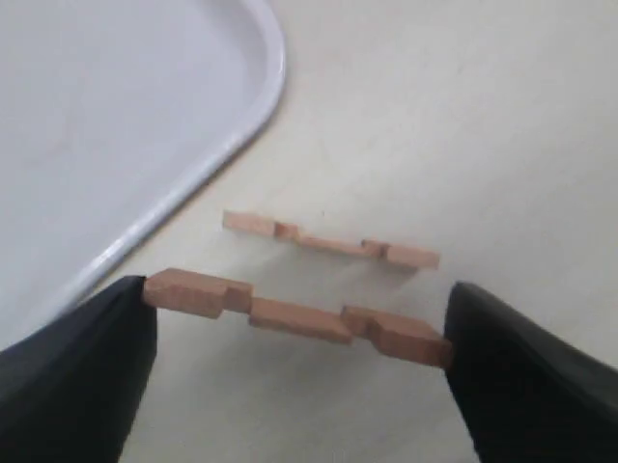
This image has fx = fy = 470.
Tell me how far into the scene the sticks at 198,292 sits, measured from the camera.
112 mm.
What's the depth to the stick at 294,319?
118 mm.
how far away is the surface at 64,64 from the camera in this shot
189 mm.
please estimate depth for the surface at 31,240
187 mm.
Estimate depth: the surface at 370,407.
181 mm.
